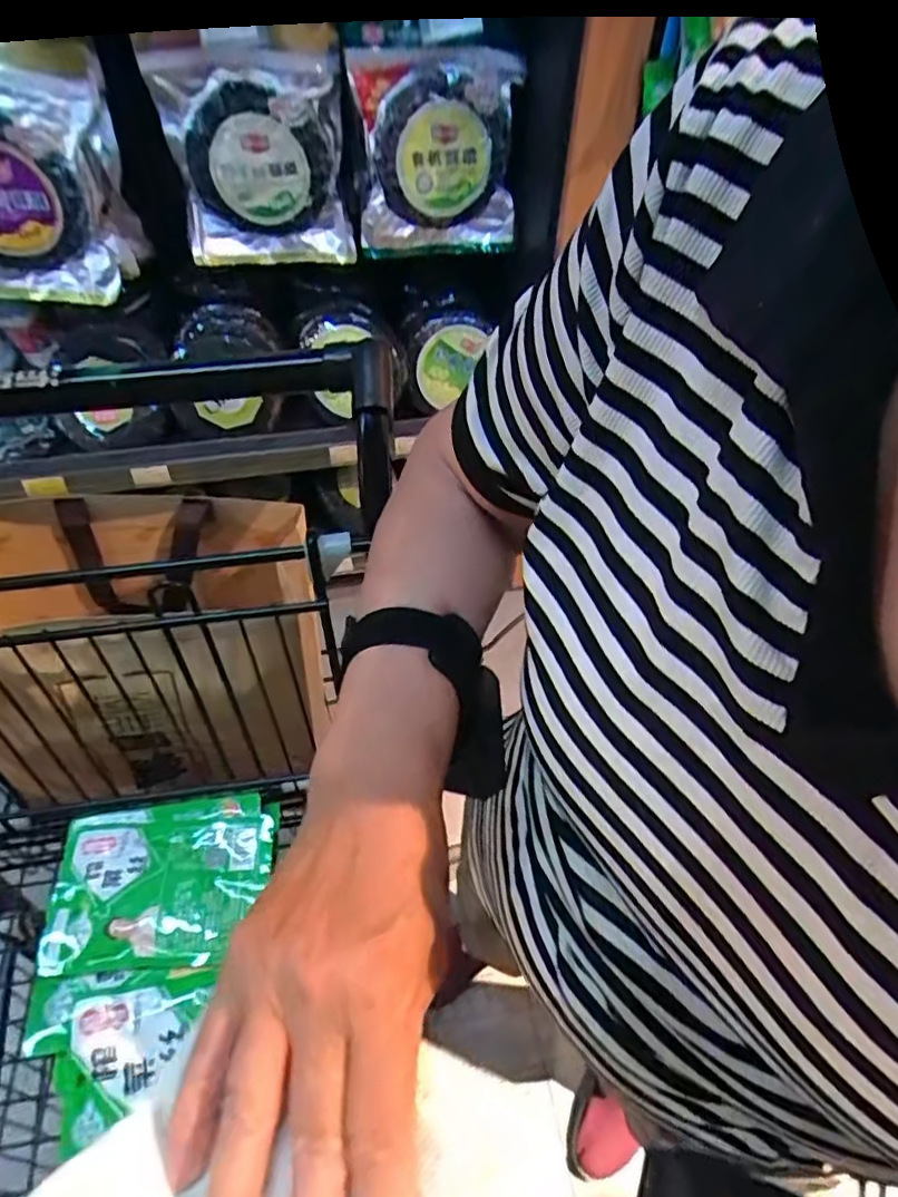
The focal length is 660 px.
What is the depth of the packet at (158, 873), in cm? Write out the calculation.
Edges: (53, 884), (266, 884)
Actual span ≈ 16.7 cm
Span in pixels = 266 - 53 = 213 px
Distance from the camera = focal length × actual span / span in pixels = 660 × 16.7 / 213 = 51.7 cm
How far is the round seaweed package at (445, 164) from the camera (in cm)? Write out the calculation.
Edges: (434, 47), (434, 252)
Actual span ≈ 29.4 cm
Span in pixels = 252 - 47 = 205 px
Distance from the camera = focal length × actual span / span in pixels = 660 × 29.4 / 205 = 94.7 cm
